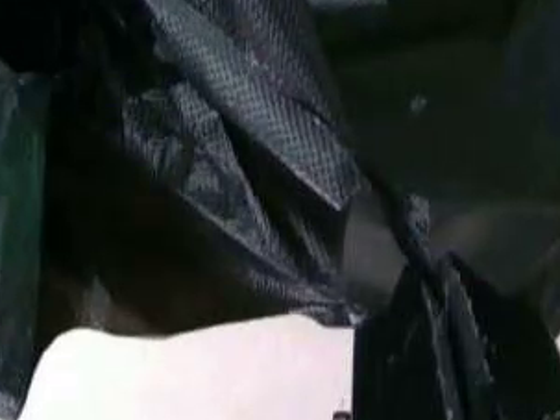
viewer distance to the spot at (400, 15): 8 in
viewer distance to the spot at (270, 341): 16 in
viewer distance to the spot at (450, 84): 8 in
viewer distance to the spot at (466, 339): 4 in
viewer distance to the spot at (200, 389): 17 in
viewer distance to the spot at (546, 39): 8 in
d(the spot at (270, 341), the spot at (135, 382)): 4 in
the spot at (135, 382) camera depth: 17 in
